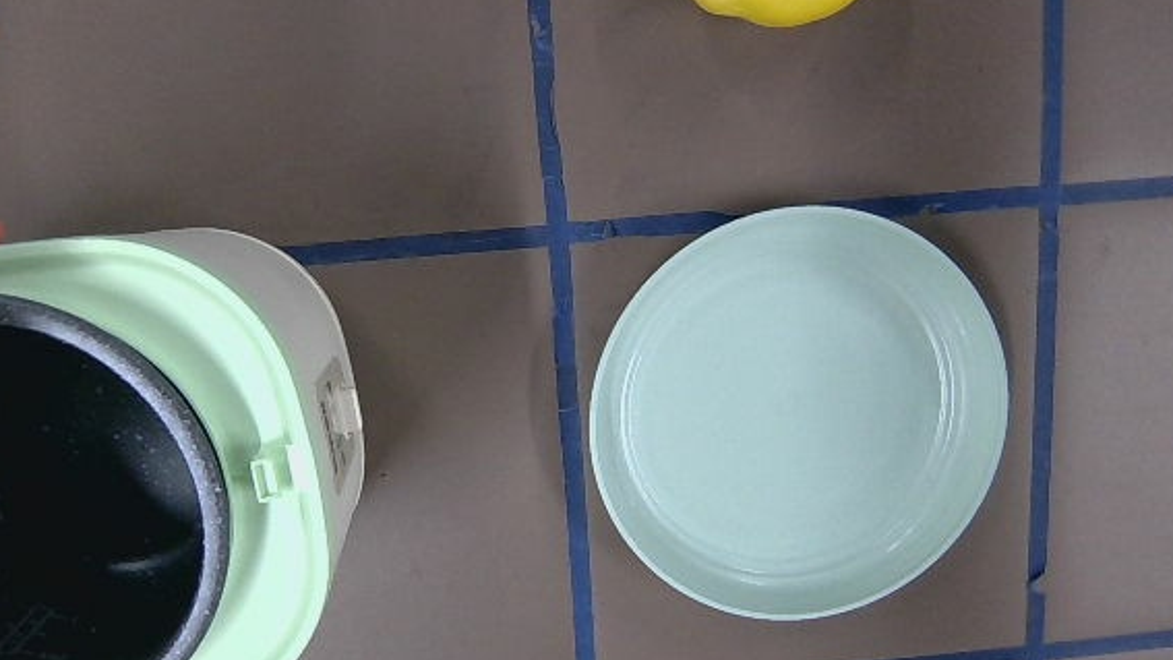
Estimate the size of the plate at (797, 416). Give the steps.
Real span ~ 20.1 cm
Edges: (590, 413), (1006, 413)
Span in pixels = 1006 - 590 = 416 px
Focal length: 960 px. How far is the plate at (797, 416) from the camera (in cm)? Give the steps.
Distance = focal length * real span / span in pixels = 960 * 20.1 / 416 = 46.4 cm
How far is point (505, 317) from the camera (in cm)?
45.6
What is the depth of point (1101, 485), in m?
0.490
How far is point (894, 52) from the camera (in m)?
0.442
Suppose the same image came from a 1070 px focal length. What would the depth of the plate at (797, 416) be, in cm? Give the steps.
Distance = focal length * real span / span in pixels = 1070 * 20.1 / 416 = 51.7 cm
